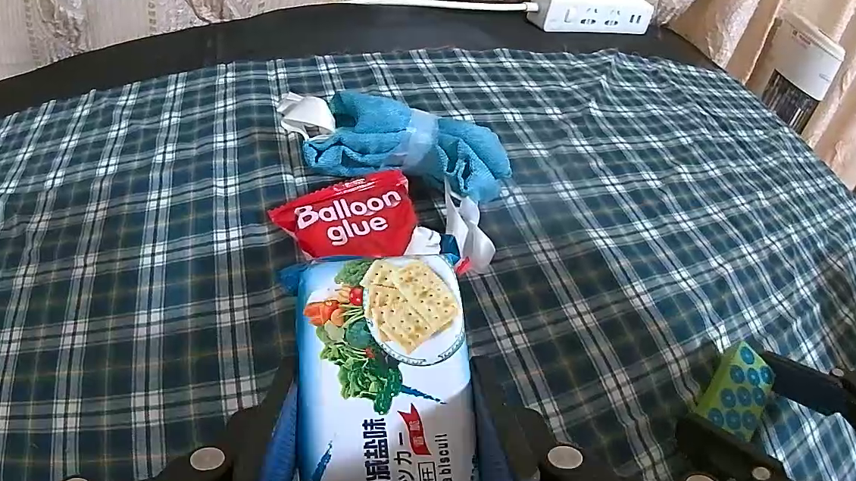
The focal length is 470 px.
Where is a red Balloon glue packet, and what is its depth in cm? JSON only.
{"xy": [348, 223], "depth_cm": 19.8}
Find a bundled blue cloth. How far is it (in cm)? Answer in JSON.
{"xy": [410, 154], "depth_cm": 22.0}
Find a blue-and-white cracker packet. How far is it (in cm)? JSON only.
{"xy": [387, 397], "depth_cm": 10.2}
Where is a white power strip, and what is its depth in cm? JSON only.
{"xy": [591, 17], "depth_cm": 43.9}
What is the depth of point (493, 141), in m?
0.22
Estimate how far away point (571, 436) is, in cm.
16.4
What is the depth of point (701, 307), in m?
0.21
